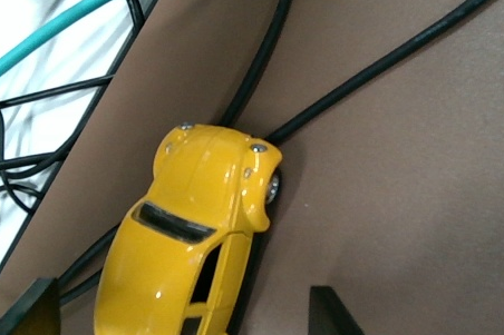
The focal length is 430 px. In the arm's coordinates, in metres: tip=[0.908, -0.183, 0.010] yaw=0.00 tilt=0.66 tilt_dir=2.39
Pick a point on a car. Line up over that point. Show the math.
Car: at (182, 266)
Where the gripper would land: (189, 291)
Gap right in the image ≈ 0.016 m
Gap up in the image ≈ 0.008 m
Image right, in the arm's axes = (cos(yaw), sin(yaw)) = (cos(0.00), sin(0.00)) = (1.000, 0.000)
Image up, in the arm's axes = (-sin(yaw), cos(yaw)) = (0.000, 1.000)
Move = gap right × image right + gap up × image up = 0.016 × (1.000, 0.000) + 0.008 × (0.000, 1.000) = (0.016, 0.008) m
New position = tip + move = (0.908, -0.183) + (0.016, 0.008) = (0.924, -0.175) m
Distance to move = √(0.016² + 0.008²) = 0.018 m
Already lined up (within 0.02 m)? 0.018 < 0.02, so yes
